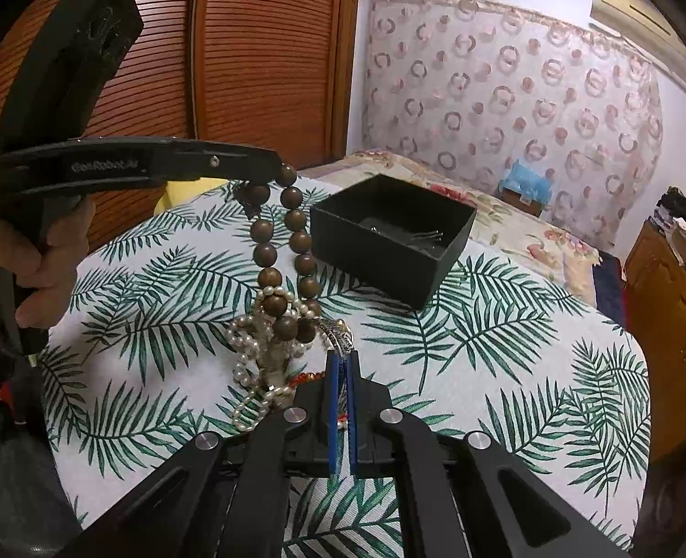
the depth at the spot at pixel (370, 323) (mm)?
Answer:
226 mm
Which is nearer in depth, the spot at pixel (432, 115) or the spot at pixel (137, 110)?
Answer:
the spot at pixel (137, 110)
which is deeper the spot at pixel (163, 178) or the spot at pixel (261, 445)
Answer:
the spot at pixel (163, 178)
